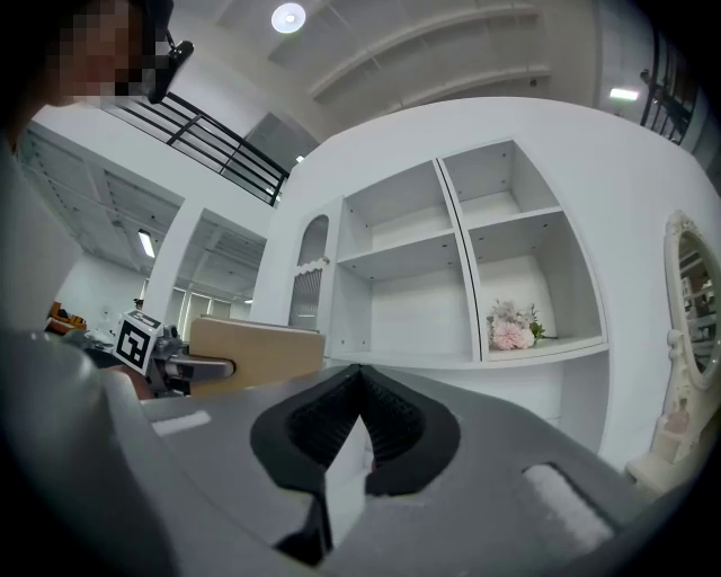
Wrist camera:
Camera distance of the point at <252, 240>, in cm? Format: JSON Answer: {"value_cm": 176}
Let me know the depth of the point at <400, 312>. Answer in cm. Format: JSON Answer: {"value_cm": 65}
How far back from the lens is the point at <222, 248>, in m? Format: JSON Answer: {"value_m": 1.97}
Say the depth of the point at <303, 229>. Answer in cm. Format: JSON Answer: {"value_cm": 76}
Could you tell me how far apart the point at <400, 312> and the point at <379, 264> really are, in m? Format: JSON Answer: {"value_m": 0.21}
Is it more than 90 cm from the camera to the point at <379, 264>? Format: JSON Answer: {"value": false}
